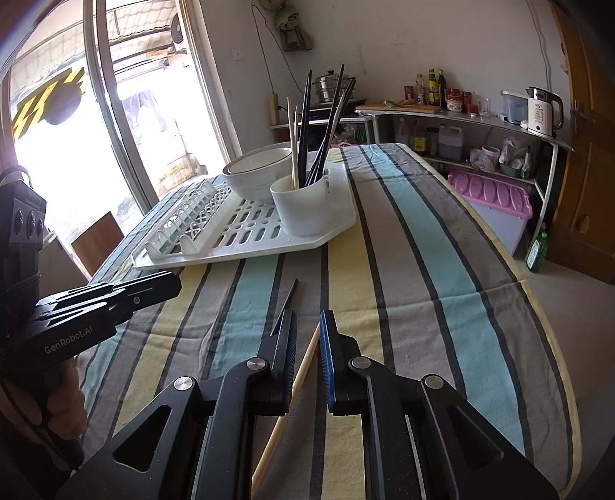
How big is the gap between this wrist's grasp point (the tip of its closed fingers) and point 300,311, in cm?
9.0

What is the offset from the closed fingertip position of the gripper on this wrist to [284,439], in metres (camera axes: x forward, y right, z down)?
(0.001, -0.016, 0.091)

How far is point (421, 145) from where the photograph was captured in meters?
1.255

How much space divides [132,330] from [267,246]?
0.215m

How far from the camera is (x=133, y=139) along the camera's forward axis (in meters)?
0.890

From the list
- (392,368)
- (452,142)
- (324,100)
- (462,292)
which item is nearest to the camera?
(392,368)

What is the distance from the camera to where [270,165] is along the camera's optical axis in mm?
326

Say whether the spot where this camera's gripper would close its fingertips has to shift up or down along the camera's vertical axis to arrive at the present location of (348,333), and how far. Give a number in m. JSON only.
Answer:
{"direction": "down", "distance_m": 0.026}

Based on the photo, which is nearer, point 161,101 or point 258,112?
point 258,112

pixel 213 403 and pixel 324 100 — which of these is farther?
pixel 324 100

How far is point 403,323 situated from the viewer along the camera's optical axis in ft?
0.602

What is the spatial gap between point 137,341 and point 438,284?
34.1 cm

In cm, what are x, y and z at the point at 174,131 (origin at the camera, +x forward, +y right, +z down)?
(221.9, -156.6, -151.2)

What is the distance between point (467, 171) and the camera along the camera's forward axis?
1147 mm

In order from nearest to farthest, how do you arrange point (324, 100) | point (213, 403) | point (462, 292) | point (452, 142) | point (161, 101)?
1. point (213, 403)
2. point (462, 292)
3. point (452, 142)
4. point (324, 100)
5. point (161, 101)

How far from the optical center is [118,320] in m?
0.103

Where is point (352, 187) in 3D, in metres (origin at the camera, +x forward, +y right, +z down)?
(0.393, 0.081, -0.122)

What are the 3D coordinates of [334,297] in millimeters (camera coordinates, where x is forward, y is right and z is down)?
(222, 27, 37)

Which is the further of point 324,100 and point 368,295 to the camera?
point 324,100

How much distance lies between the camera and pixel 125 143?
0.867 meters

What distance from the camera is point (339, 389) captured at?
0.070 metres

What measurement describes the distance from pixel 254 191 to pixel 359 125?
111.9cm

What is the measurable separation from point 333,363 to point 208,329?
0.594 feet

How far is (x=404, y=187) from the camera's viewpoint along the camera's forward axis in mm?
363

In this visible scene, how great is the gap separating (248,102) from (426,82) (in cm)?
116.3

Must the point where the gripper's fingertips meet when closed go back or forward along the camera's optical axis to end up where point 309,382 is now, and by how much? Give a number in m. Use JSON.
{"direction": "forward", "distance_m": 0.034}

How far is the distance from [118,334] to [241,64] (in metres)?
1.608
